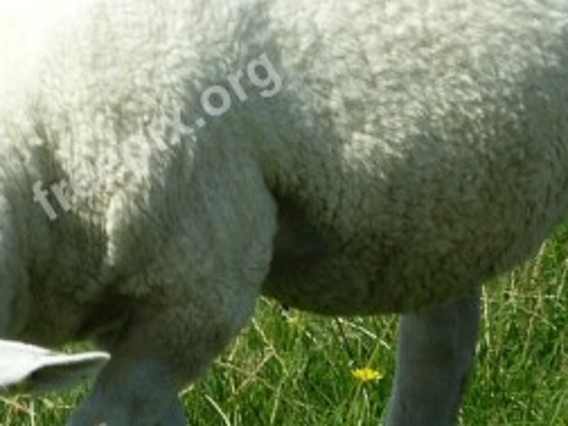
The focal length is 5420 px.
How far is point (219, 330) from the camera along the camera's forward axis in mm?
10265

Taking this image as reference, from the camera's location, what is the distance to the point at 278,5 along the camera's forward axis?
34.4 ft

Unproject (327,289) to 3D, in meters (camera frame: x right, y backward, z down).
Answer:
(0.09, -11.08, 0.16)

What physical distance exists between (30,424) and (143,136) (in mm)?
2245

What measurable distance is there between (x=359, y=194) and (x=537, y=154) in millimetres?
554

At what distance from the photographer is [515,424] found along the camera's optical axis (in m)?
13.1

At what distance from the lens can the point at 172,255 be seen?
10123mm

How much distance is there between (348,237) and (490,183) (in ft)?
1.18

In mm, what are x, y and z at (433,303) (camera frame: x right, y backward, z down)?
(317, -11442, 190)

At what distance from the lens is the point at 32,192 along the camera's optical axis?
32.7ft

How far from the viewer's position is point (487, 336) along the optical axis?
13.4 metres

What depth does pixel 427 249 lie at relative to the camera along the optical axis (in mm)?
11020

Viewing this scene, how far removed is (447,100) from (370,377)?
2.50m

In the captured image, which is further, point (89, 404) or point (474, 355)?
point (474, 355)

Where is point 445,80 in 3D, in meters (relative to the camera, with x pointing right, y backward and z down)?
(0.32, -10.77, -0.26)

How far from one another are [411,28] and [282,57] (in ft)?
1.21

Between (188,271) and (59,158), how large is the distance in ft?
1.10

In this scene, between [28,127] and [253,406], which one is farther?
[253,406]

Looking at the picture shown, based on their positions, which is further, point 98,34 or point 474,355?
point 474,355

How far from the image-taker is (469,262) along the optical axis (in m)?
11.2

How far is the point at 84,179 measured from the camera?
394 inches
